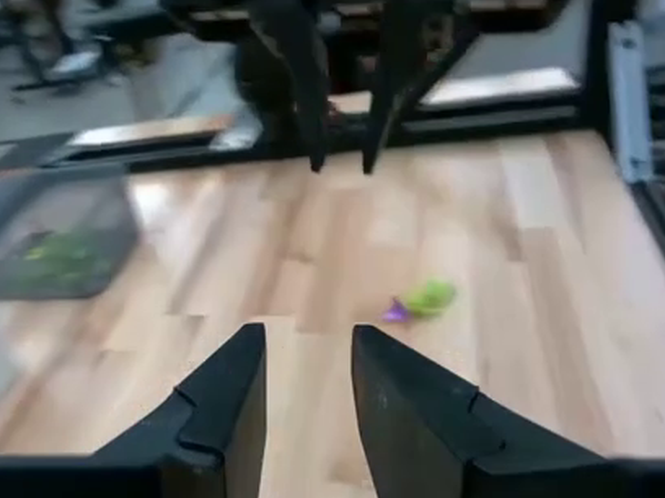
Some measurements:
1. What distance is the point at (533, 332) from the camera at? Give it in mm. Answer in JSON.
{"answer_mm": 393}
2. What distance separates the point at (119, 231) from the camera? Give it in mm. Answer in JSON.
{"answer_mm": 534}
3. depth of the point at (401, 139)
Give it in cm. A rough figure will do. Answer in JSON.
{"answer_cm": 64}
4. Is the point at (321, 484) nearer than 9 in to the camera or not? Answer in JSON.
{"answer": false}
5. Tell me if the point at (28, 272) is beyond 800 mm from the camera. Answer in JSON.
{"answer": false}
